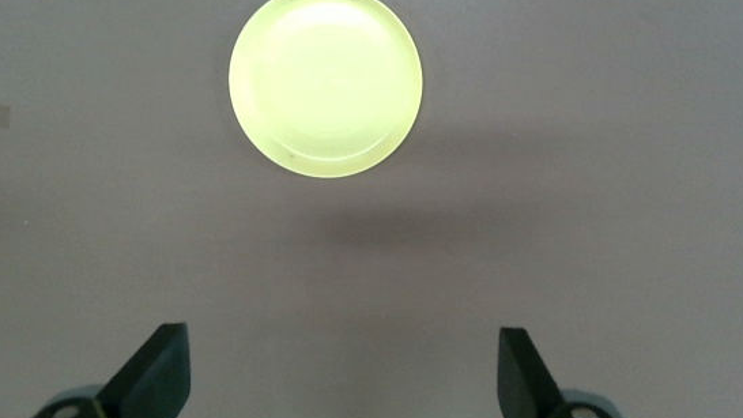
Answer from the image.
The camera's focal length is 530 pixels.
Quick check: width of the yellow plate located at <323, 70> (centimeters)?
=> Looks like 18.8 centimeters.
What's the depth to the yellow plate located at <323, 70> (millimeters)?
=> Maybe 522 millimeters.
